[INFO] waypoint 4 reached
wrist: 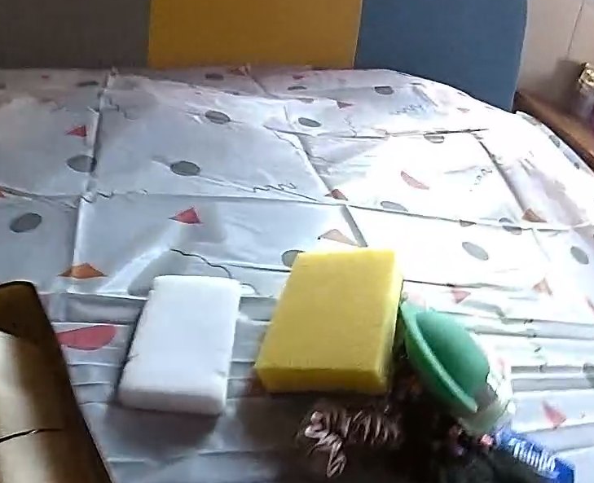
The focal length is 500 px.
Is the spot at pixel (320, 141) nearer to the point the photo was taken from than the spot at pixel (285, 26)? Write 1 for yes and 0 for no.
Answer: 1
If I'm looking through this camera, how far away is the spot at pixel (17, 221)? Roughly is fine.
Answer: Roughly 37cm from the viewpoint.
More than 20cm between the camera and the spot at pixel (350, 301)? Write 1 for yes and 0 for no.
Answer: 1
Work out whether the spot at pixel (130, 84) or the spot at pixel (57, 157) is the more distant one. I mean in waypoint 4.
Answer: The spot at pixel (130, 84) is more distant.
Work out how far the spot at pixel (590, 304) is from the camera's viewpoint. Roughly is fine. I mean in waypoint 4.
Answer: I'd estimate 48cm.
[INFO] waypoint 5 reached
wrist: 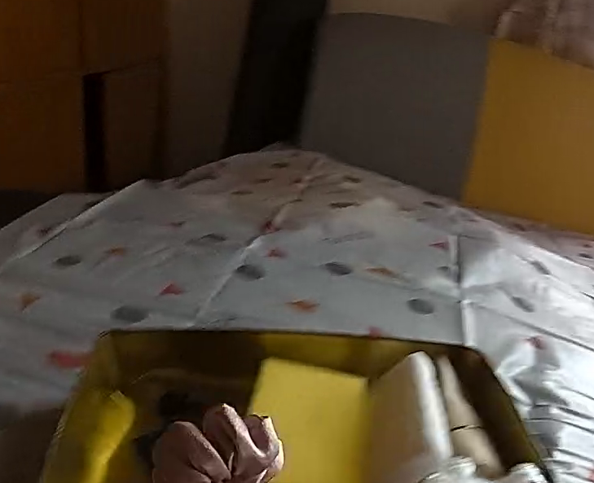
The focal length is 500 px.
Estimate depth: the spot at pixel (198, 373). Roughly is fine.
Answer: That's 34cm.
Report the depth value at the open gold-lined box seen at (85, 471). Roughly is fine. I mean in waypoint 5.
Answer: About 25cm.
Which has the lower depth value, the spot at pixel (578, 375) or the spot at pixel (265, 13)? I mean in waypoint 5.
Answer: Looks like the spot at pixel (578, 375).
